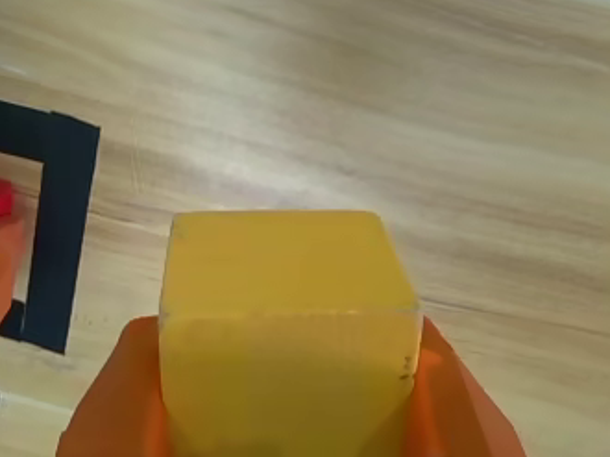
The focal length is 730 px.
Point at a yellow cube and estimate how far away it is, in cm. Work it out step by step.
Position in the image: (289, 317)
Edges: (159, 360), (416, 360)
Size in the image = 416 − 159 = 257 px
Actual size ≈ 4.1 cm
Distance = focal length × actual size / size in the image = 730 × 4.1 / 257 = 11.6 cm
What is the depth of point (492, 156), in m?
0.26
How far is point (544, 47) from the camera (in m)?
0.24
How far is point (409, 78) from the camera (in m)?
0.25
